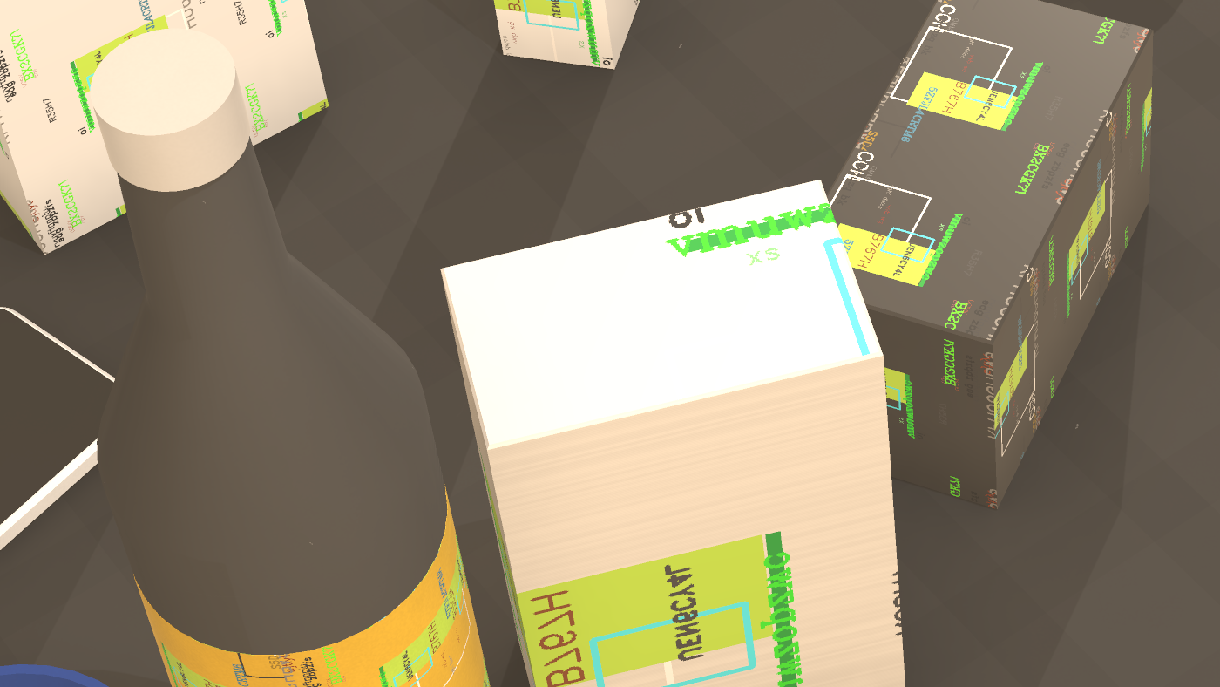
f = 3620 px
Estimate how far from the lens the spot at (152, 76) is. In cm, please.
73.8
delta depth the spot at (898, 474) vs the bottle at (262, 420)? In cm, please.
24.2
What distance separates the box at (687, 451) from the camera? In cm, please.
86.8
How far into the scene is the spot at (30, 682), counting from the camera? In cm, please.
98.4
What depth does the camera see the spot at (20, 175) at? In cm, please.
109.0
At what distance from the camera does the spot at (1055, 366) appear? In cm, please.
103.6
